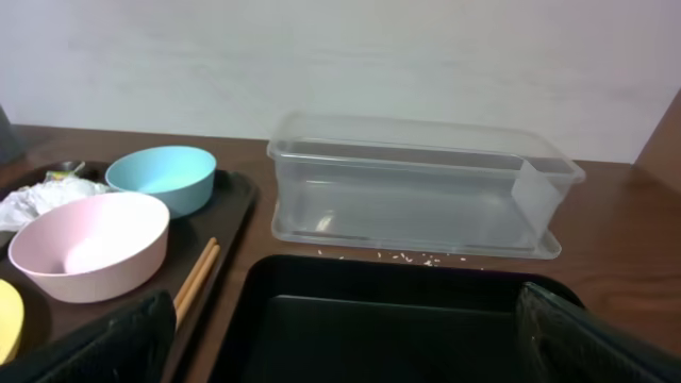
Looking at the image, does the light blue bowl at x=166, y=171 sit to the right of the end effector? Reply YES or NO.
NO
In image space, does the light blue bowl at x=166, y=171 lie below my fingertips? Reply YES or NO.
NO
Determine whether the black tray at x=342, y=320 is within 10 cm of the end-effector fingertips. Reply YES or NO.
NO
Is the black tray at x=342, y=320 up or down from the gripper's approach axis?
down
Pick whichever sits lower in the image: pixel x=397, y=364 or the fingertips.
pixel x=397, y=364
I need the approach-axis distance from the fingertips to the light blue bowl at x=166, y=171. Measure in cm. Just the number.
34.6
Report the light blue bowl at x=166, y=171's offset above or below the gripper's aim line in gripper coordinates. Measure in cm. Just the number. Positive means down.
9.4
